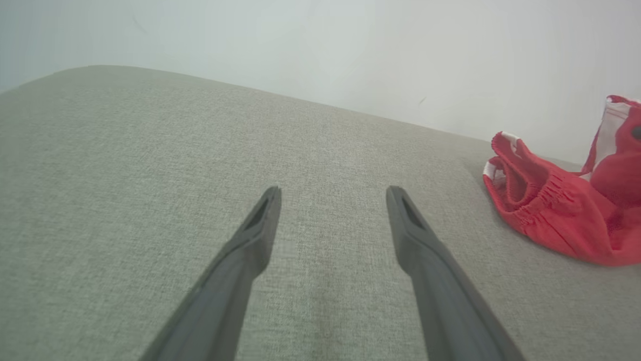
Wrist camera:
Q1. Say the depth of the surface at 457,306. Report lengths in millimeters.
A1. 59 mm

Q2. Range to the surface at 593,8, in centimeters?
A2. 47.0 cm

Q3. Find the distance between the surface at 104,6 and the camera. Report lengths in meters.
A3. 0.479 m

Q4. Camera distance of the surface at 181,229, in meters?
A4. 0.172 m

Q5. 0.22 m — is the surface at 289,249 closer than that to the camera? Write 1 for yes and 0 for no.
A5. 1

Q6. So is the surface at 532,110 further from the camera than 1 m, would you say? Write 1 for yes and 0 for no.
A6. 0

